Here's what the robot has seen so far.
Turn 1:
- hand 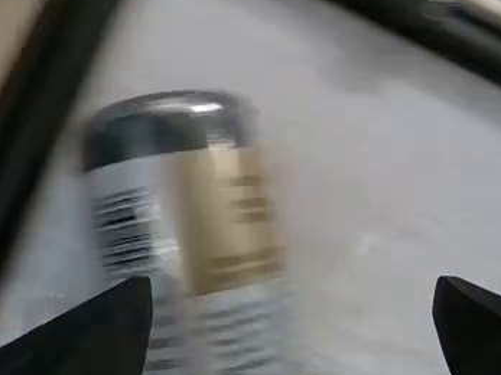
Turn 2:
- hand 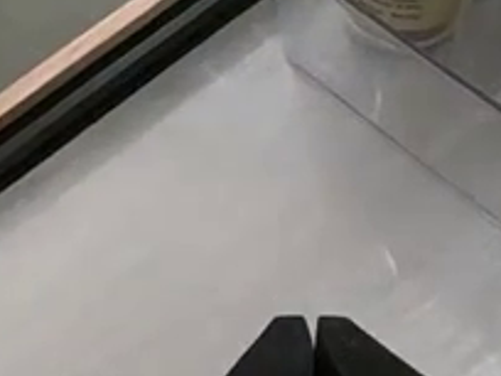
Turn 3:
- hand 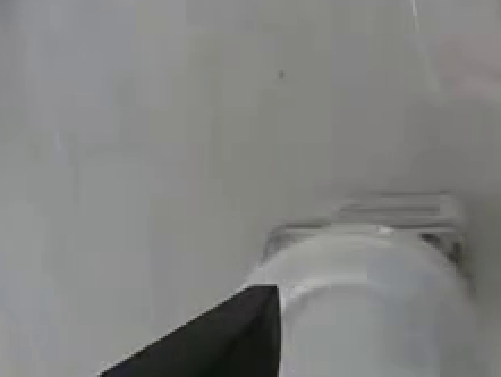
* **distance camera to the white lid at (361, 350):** 13.1 centimeters.
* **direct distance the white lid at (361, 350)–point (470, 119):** 11.2 centimeters.
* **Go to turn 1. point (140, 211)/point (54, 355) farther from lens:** Point (140, 211).
